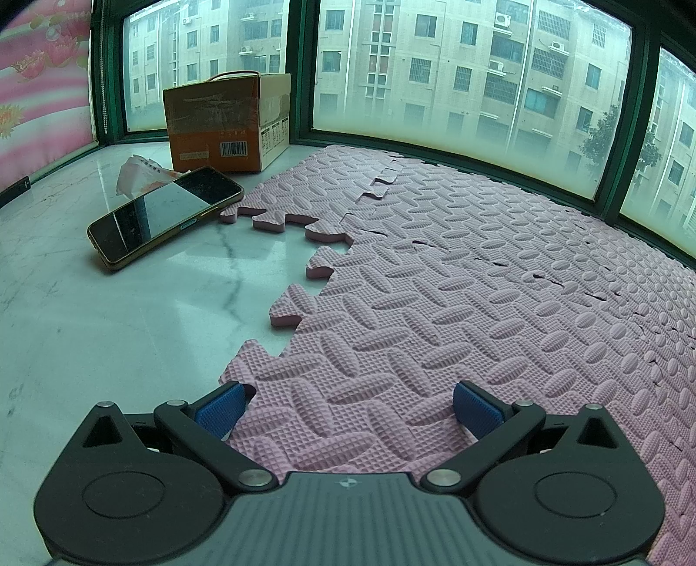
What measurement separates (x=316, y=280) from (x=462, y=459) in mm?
188

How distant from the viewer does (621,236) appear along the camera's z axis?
38.9 centimetres

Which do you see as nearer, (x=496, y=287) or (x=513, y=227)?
(x=496, y=287)

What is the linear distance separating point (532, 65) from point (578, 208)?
0.868ft

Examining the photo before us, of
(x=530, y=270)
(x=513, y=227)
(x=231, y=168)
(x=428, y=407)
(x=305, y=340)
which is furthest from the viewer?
(x=231, y=168)

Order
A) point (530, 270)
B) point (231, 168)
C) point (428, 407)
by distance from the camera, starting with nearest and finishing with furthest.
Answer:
point (428, 407), point (530, 270), point (231, 168)

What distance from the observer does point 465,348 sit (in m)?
0.18

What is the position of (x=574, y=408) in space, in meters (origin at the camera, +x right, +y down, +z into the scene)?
(0.132, 0.060, 0.150)

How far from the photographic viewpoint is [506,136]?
463 mm

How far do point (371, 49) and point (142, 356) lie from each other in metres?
0.58

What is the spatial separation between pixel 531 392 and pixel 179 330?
220mm

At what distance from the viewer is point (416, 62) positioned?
0.43 meters

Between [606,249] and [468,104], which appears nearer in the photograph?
[606,249]

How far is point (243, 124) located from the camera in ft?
1.21

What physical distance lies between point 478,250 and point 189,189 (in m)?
0.30

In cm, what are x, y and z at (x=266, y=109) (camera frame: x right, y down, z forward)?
(-11.8, -27.5, 38.1)

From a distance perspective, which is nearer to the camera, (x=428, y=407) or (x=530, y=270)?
(x=428, y=407)

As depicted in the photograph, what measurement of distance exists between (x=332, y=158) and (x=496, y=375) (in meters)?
0.40

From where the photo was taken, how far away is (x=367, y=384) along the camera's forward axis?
160mm

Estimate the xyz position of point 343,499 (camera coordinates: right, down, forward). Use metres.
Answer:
(-0.001, 0.036, 0.053)

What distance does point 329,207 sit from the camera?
31.4cm

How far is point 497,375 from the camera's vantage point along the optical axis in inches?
6.65

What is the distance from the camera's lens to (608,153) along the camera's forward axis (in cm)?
39.3
